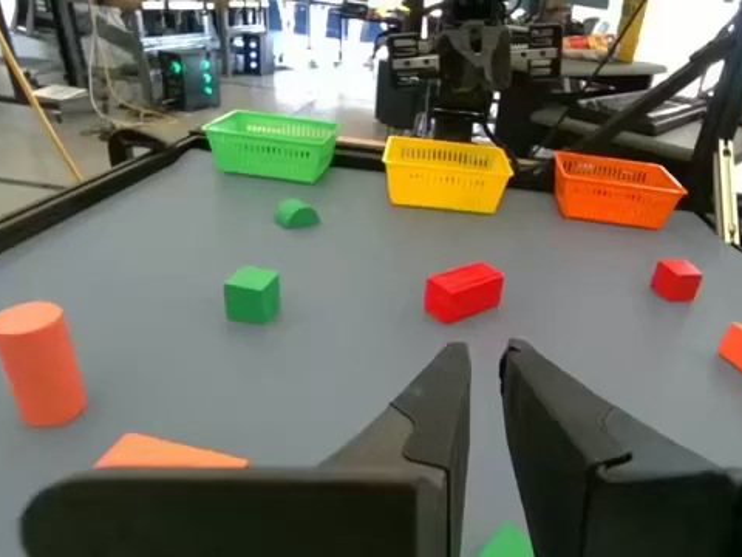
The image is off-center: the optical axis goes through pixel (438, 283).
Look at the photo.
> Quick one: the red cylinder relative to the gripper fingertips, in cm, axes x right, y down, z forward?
(-21.1, 0.2, 13.2)
